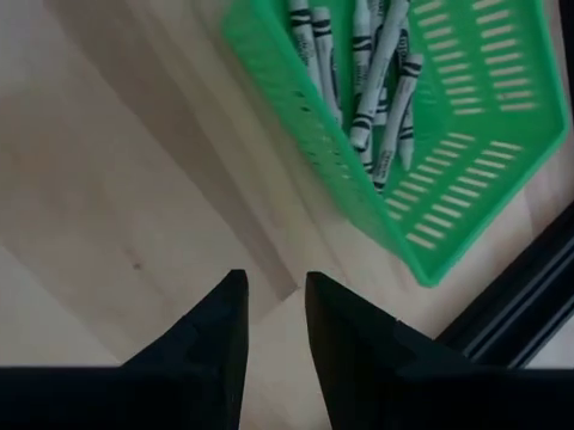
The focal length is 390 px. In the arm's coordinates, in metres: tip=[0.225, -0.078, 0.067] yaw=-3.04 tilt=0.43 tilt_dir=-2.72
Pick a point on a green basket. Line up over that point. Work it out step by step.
Green basket: at (488, 100)
Where the gripper would land: (196, 221)
Error right in the image ≈ 0.154 m
Error up in the image ≈ 0.057 m
Image right, in the arm's axes = (cos(yaw), sin(yaw)) = (cos(-3.04), sin(-3.04)) = (-0.995, -0.101)
Image up, in the arm's axes = (-sin(yaw), cos(yaw)) = (0.101, -0.995)
Move = error right * image right + error up * image up = 0.154 * (-0.995, -0.101) + 0.057 * (0.101, -0.995) = (-0.147, -0.072) m
New position = tip + move = (0.225, -0.078) + (-0.147, -0.072) = (0.078, -0.150) m
Distance to move = sqrt((-0.147)^2 + (-0.072)^2) = 0.164 m
Lined up before moving (within 0.02 m)? 0.164 >= 0.02, so no
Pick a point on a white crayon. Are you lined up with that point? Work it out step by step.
White crayon: at (414, 61)
Where the gripper would land: (196, 221)
Error right in the image ≈ 0.106 m
Error up in the image ≈ 0.075 m
Image right, in the arm's axes = (cos(yaw), sin(yaw)) = (cos(-3.04), sin(-3.04)) = (-0.995, -0.101)
Image up, in the arm's axes = (-sin(yaw), cos(yaw)) = (0.101, -0.995)
Move = error right * image right + error up * image up = 0.106 * (-0.995, -0.101) + 0.075 * (0.101, -0.995) = (-0.098, -0.085) m
New position = tip + move = (0.225, -0.078) + (-0.098, -0.085) = (0.127, -0.163) m
Distance to move = sqrt((-0.098)^2 + (-0.085)^2) = 0.130 m
Lined up (within 0.02 m)? 0.130 >= 0.02, so no
